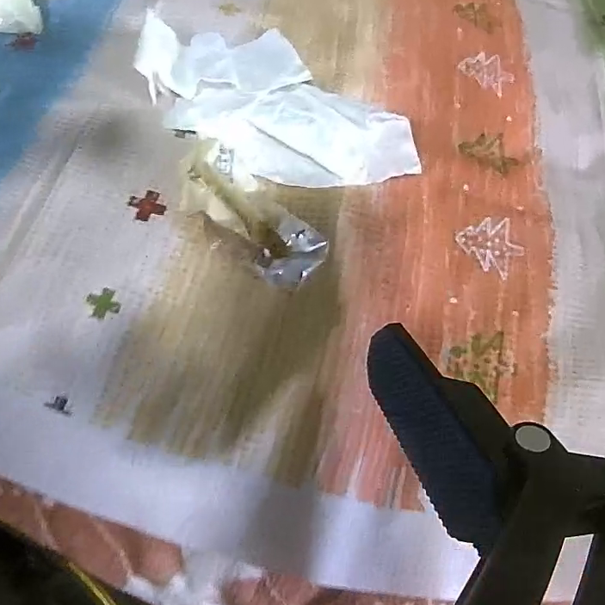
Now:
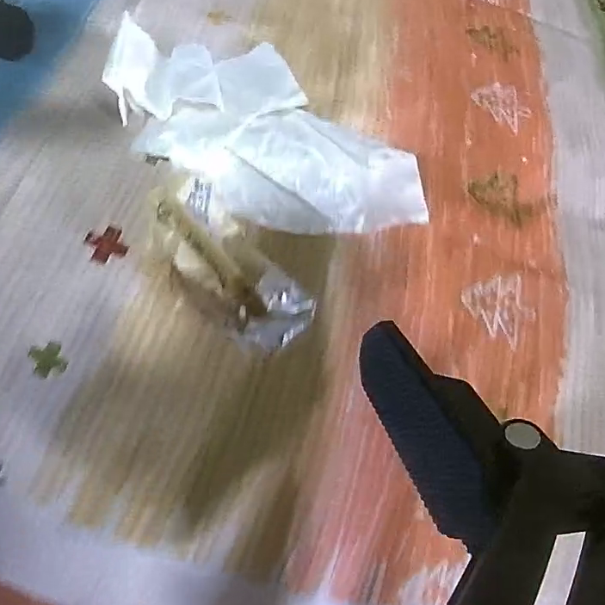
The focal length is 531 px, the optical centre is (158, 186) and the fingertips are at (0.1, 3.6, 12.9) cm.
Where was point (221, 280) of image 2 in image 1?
[247, 226]
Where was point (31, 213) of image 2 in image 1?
[79, 184]
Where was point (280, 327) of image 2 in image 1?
[300, 264]
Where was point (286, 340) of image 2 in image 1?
[305, 274]
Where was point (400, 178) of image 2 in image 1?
[396, 138]
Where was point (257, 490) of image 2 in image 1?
[290, 400]
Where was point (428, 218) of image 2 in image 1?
[422, 170]
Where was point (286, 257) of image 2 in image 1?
[301, 207]
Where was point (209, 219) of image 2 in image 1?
[234, 178]
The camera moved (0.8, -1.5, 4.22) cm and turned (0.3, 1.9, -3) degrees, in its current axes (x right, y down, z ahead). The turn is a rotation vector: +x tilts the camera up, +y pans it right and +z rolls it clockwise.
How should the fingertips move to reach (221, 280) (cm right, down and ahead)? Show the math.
Match in image 1: (247, 226)
Lens distortion: small
With the camera's turn undone = (247, 226) rotated by (-0.3, -1.9, 3) degrees = (227, 233)
Shift in y = 233 - 280 = -47 px
Pixels from centre = 233 - 186 = 47 px
Depth = (focal length × move down - pixels from centre × move ahead) / shift = (531 × (-1.5) - 47 × 4.22) / (-47) = (-796.5 - 198.34) / (-47) = -994.84 / (-47) = 21.2 cm
Right of the camera = (x - centre x) × depth / focal length = (221 - 158) × 21.2 / 531 = 2.5 cm
Down from the camera = (y - centre y) × depth / focal length = (280 - 186) × 21.2 / 531 = 3.8 cm
From the fingertips = (right, down, depth) - fingertips = (2.5, 3.8, 21.2) - (0.1, 3.6, 12.9) = (2.4, 0.2, 8.3) cm
Between the fingers? no
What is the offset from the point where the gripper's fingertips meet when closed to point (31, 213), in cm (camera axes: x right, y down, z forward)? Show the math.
Match in image 1: (79, 184)
Lens distortion: small
With the camera's turn undone = (79, 184) rotated by (-0.3, -1.9, 3) degrees = (61, 182)
Shift in y = 182 - 213 = -31 px
Pixels from centre = 182 - 186 = -4 px
Depth = (focal length × move down - pixels from centre × move ahead) / shift = (531 × (-1.5) - (-4) × 4.22) / (-31) = (-796.5 - (-16.88)) / (-31) = -779.62 / (-31) = 25.1 cm
Right of the camera = (x - centre x) × depth / focal length = (31 - 158) × 25.1 / 531 = -6.0 cm
Down from the camera = (y - centre y) × depth / focal length = (213 - 186) × 25.1 / 531 = 1.3 cm
From the fingertips = (right, down, depth) - fingertips = (-6.0, 1.3, 25.1) - (0.1, 3.6, 12.9) = (-6.1, -2.3, 12.2) cm
Between the fingers? no
